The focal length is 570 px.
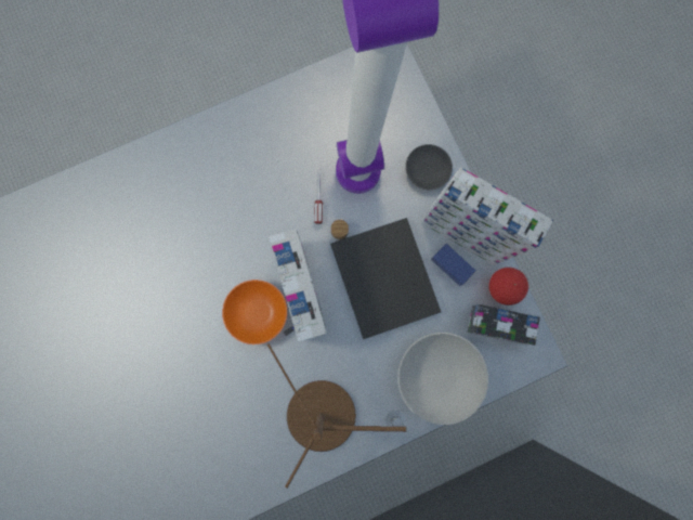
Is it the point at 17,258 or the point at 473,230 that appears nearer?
the point at 473,230

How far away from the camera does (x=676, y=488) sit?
1.854m

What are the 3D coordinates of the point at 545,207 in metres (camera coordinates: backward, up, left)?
(-1.962, 0.180, -0.681)

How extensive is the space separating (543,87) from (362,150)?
126.2 centimetres

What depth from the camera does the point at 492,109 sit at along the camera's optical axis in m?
2.002

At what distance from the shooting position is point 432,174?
1288 mm

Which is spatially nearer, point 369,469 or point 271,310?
point 271,310

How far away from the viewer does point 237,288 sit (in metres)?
1.217

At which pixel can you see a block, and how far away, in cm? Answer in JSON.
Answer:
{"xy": [453, 264], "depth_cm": 123.1}

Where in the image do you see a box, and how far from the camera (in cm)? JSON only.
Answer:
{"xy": [384, 277], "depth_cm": 124.0}

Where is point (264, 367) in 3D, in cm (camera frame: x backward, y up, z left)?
(-123.3, -23.2, 17.6)

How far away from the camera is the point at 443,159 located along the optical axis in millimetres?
1288

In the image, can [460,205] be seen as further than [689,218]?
No

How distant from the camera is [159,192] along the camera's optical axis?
1277mm

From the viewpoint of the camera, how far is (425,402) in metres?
1.217

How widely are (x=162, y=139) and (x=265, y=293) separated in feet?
1.385

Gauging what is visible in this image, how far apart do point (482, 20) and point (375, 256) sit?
1238 mm

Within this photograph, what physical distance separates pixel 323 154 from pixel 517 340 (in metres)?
0.583

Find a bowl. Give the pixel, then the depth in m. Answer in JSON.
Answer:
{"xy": [443, 378], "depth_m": 1.233}

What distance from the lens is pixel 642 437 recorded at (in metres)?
1.872
